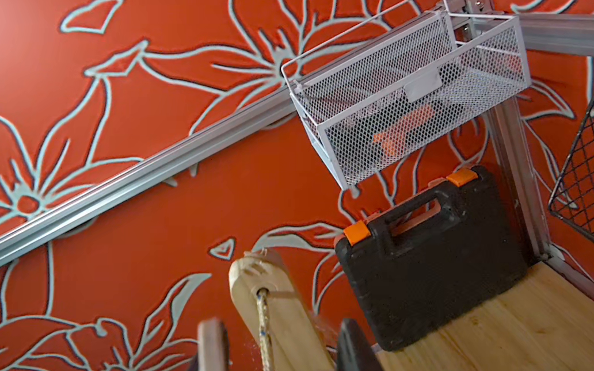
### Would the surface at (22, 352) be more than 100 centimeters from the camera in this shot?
No

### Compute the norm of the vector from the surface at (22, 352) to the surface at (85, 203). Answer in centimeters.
About 27.1 centimeters

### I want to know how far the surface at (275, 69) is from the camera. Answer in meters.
About 0.535 meters

